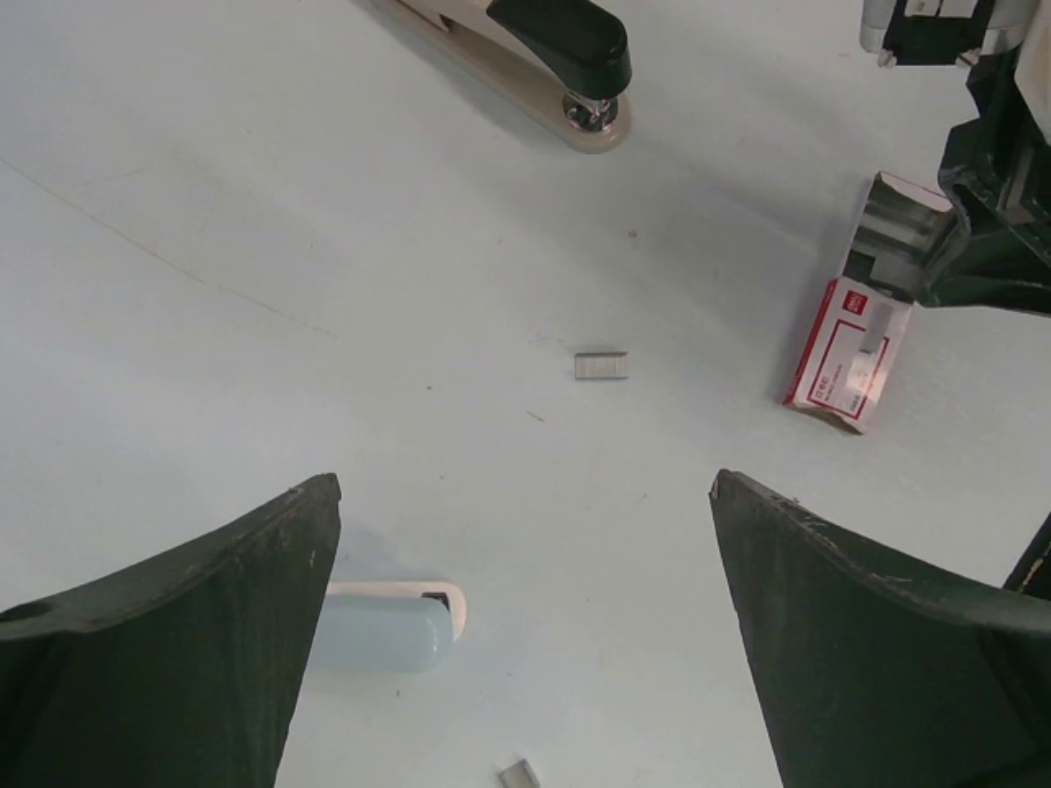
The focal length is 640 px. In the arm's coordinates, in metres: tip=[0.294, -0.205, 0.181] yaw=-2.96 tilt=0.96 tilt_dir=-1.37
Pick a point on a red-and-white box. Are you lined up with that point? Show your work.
Red-and-white box: pixel (859, 327)
Spot straight below the gripper: (539, 461)
Gap right in the picture ≈ 0.156 m
Gap up in the picture ≈ 0.063 m
Picture right, in the arm's axes = (cos(yaw), sin(yaw)) = (cos(-2.96), sin(-2.96)) = (-0.984, -0.181)
Picture up, in the arm's axes = (-sin(yaw), cos(yaw)) = (0.181, -0.984)
Move = gap right × picture right + gap up × picture up = 0.156 × (-0.984, -0.181) + 0.063 × (0.181, -0.984) = (-0.142, -0.090) m
Goal = tip + move = (0.294, -0.205) + (-0.142, -0.090) = (0.152, -0.295) m
Length of the move = √((-0.142)² + (-0.090)²) = 0.168 m
Lined up (within 0.02 m)? 0.168 ≥ 0.02, so no
